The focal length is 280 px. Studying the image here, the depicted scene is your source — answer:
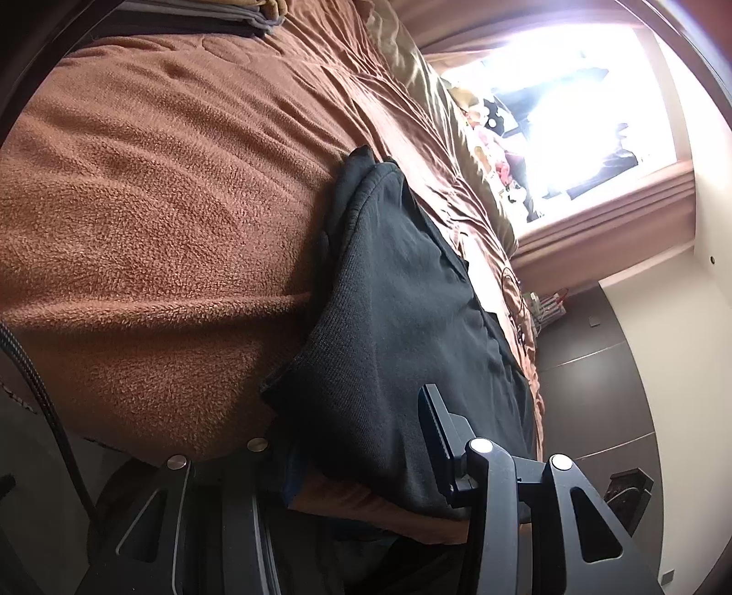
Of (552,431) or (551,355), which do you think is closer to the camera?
(552,431)

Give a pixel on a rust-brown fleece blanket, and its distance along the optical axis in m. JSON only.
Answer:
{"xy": [151, 238], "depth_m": 0.075}

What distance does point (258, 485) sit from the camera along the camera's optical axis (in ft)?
0.20

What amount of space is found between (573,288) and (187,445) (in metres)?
2.49

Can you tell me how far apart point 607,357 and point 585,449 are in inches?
26.41

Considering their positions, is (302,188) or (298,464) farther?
(302,188)

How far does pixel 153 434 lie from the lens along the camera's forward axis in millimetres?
61

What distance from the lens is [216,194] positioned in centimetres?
10.4

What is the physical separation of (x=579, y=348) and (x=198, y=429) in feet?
7.30

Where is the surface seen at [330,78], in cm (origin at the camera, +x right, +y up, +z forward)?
(-5.8, 36.9, 31.4)

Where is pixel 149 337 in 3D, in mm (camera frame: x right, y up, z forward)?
(-68, -6, 68)

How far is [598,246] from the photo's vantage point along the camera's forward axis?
4.966 ft

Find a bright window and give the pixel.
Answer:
[567,110]

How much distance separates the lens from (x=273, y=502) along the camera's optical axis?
6.0 cm

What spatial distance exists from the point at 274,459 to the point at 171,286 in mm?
66

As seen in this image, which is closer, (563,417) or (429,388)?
(429,388)

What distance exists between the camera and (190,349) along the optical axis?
8.0cm

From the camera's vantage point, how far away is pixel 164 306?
7.3 cm

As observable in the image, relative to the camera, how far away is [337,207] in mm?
168
